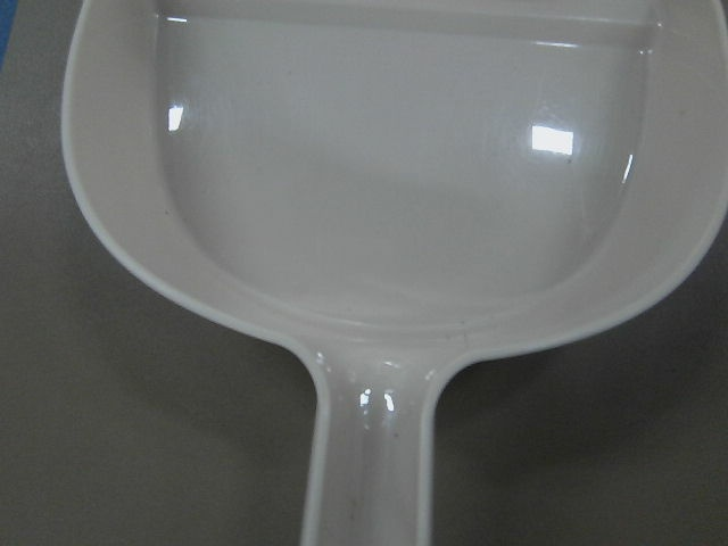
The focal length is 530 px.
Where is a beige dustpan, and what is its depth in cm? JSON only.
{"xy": [410, 205], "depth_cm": 20.9}
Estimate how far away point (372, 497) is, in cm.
16.7
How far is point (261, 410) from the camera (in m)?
0.20
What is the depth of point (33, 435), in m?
0.20
